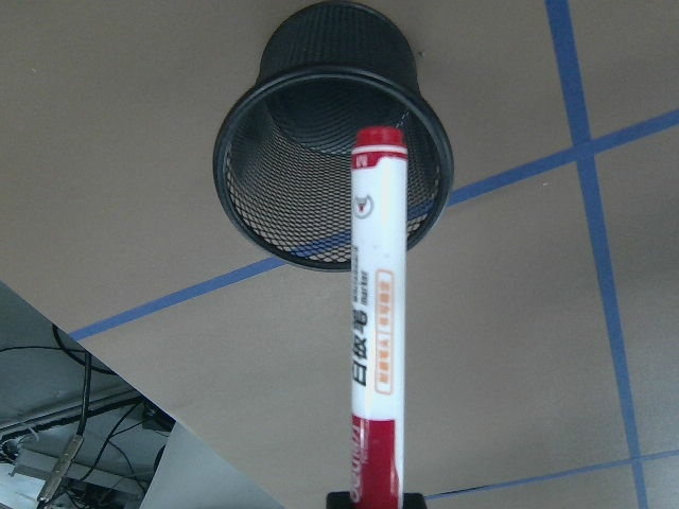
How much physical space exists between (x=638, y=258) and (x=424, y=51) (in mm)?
211

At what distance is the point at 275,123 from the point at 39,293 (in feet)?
0.798

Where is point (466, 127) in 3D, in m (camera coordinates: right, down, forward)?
(0.072, -0.073, 0.280)

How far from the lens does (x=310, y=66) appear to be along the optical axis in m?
0.160

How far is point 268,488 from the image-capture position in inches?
22.73

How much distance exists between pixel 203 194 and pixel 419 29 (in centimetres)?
16.2

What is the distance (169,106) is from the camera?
0.909 feet

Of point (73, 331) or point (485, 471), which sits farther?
point (485, 471)

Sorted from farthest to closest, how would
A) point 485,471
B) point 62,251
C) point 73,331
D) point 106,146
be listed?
point 485,471, point 73,331, point 62,251, point 106,146

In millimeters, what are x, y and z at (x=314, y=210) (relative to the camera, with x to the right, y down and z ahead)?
(-12, -23, 246)

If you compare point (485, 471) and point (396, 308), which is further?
point (485, 471)

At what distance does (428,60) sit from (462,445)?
39.6 centimetres

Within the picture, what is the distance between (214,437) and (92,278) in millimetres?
227

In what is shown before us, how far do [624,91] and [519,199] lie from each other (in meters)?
0.081

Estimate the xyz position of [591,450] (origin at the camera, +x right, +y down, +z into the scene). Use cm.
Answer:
(26.0, 20.0, 50.6)

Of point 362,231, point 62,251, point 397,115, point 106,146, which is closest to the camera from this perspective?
point 362,231

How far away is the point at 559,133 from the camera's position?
28.0 centimetres

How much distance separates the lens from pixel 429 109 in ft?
0.556

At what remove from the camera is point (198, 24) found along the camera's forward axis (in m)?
0.248

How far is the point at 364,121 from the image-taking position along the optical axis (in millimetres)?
276

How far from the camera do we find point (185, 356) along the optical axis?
16.64 inches

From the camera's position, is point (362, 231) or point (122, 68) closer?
point (362, 231)

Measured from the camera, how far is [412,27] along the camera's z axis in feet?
0.807
